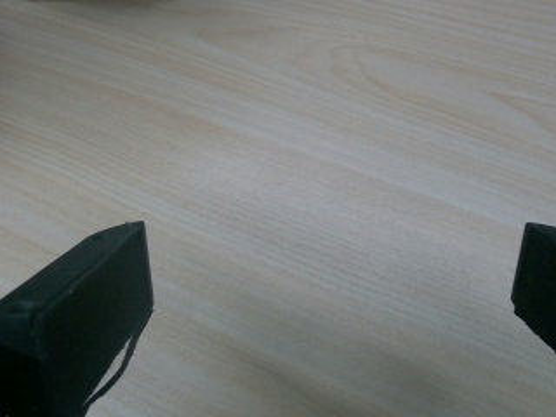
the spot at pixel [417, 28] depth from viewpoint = 8.0 in
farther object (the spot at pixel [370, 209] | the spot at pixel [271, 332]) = the spot at pixel [370, 209]
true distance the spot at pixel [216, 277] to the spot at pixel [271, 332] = 1.1 in
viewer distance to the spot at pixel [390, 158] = 6.4 in
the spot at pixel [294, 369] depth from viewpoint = 4.9 in
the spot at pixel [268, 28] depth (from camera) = 8.3 in
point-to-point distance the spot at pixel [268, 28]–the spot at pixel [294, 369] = 6.9 in
